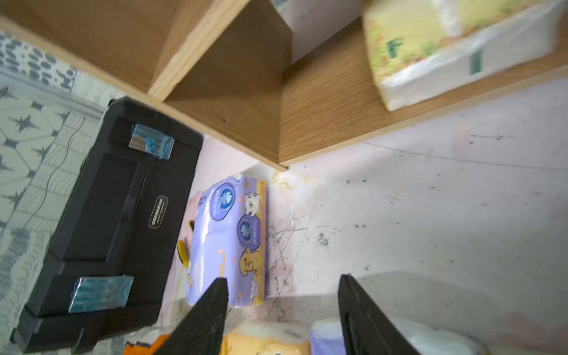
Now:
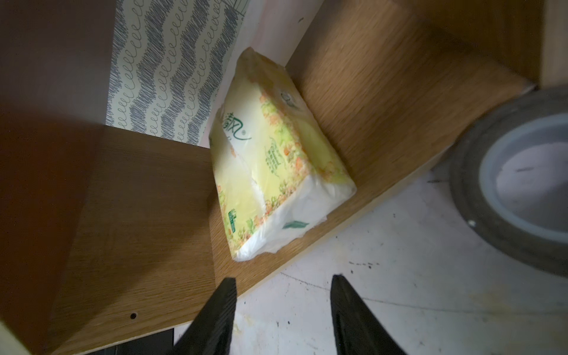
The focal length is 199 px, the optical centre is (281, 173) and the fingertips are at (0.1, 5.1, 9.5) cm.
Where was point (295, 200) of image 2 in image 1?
[520, 21]
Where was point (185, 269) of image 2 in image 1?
[261, 114]
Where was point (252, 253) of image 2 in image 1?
[408, 82]
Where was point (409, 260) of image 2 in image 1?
[558, 133]
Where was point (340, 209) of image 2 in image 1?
[519, 69]
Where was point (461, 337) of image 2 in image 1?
out of view
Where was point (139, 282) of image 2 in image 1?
[231, 98]
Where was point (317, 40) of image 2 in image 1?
out of view
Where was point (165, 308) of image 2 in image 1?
[245, 133]
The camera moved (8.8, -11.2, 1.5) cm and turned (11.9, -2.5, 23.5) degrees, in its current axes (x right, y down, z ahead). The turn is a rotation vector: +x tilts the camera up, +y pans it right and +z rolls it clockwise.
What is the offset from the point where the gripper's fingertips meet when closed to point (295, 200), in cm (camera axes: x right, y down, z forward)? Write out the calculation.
In image 1: (520, 21)
Lens distortion: small
With the camera's turn undone = (520, 21) rotated by (-11.9, 2.5, -23.5) degrees = (436, 3)
Shift in y = 3 − 200 = -197 px
Pixels from centre = 3 − 173 = -170 px
Depth = (focal length × move down − pixels from centre × move ahead) / shift = (199 × (-11.2) − (-170) × 1.5) / (-197) = (-2228.8 − (-255)) / (-197) = -1973.8 / (-197) = 10.0 cm
Right of the camera = (x − centre x) × depth / focal length = (295 − 281) × 10.0 / 199 = 0.7 cm
Down from the camera = (y − centre y) × depth / focal length = (200 − 173) × 10.0 / 199 = 1.4 cm
From the fingertips = (right, down, depth) − fingertips = (0.7, 1.4, 10.0) − (0.1, 5.1, 9.5) = (0.6, -3.7, 0.5) cm
Between the fingers? no
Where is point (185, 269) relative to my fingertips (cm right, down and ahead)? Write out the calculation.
In image 1: (261, 114)
Lens distortion: small, but non-square pixels can throw off triangulation
Depth by eye ≈ 24.1 cm
Right of the camera ≈ -11.7 cm
Down from the camera ≈ 10.8 cm
From the fingertips = (right, down, depth) − fingertips = (-11.7, 10.8, 24.1) − (0.1, 5.1, 9.5) = (-11.8, 5.7, 14.6) cm
Between the fingers? no
